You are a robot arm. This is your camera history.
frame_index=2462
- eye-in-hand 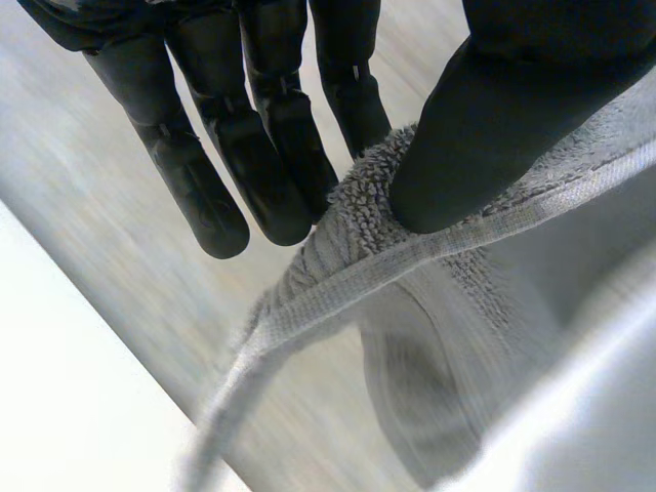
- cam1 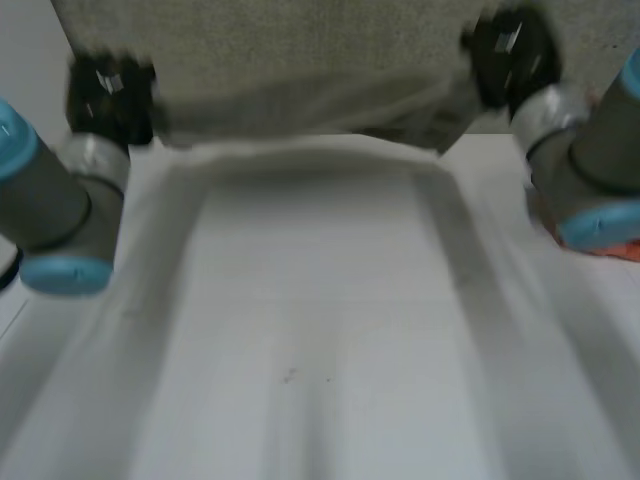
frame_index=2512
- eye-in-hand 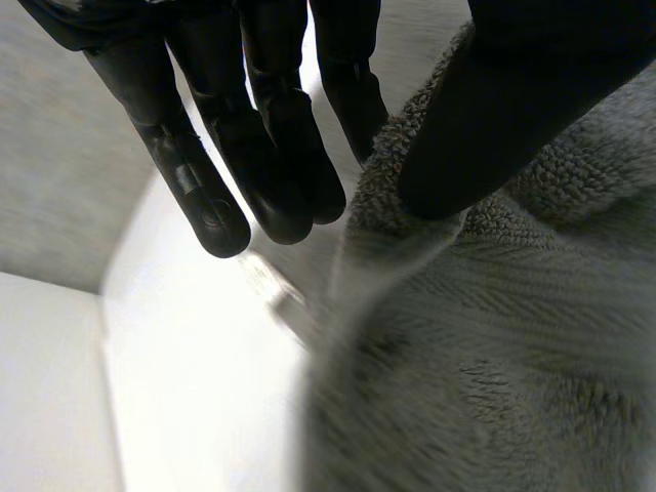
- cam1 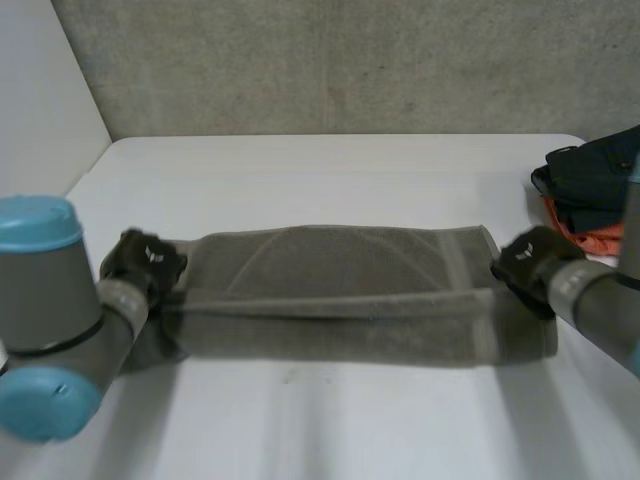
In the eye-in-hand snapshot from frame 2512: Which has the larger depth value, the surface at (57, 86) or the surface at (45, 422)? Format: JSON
{"answer": "surface at (57, 86)"}
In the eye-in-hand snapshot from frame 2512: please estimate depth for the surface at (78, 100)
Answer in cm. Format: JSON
{"answer_cm": 57.3}
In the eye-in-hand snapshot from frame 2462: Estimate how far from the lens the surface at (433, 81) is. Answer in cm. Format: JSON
{"answer_cm": 58.0}
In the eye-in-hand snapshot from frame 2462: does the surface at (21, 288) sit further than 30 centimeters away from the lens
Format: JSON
{"answer": true}
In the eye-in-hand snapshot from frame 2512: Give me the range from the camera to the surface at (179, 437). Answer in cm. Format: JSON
{"answer_cm": 34.7}
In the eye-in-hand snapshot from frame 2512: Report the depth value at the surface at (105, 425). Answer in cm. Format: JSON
{"answer_cm": 42.8}
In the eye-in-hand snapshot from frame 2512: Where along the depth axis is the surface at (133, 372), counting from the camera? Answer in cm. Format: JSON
{"answer_cm": 44.8}
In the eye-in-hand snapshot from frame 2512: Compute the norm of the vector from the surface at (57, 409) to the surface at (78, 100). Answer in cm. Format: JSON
{"answer_cm": 42.1}
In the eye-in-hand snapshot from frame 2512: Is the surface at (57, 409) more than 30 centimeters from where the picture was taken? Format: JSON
{"answer": true}
